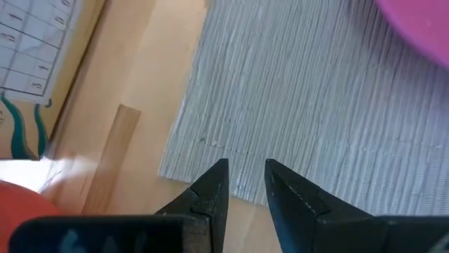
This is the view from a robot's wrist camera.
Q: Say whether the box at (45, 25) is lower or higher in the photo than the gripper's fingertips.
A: In the photo, the box at (45, 25) appears higher than the gripper's fingertips.
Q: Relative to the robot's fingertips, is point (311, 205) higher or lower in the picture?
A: In the picture, point (311, 205) appears lower than the robot's fingertips.
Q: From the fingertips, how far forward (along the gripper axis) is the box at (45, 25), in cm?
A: About 8.3 cm along the axis.
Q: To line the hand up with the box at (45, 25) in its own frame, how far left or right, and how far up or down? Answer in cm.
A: The in-plane displacement from the gripper axis to the box at (45, 25) amounts to 14.2 cm to the left and 7.0 cm up.
